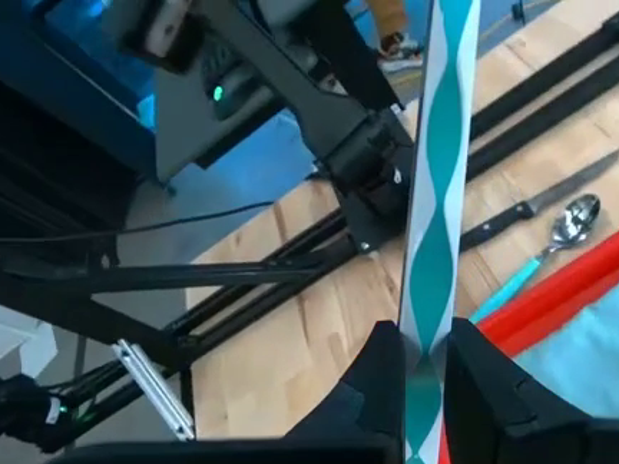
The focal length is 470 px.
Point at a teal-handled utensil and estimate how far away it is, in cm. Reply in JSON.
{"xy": [532, 267], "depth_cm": 45.8}
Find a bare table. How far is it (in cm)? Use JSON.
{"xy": [337, 310], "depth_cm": 56.1}
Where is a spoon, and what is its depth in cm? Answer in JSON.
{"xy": [570, 225], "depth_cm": 45.7}
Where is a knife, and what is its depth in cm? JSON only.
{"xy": [545, 202], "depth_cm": 49.3}
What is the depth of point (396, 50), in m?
2.174
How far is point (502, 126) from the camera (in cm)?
56.9
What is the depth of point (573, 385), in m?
0.387
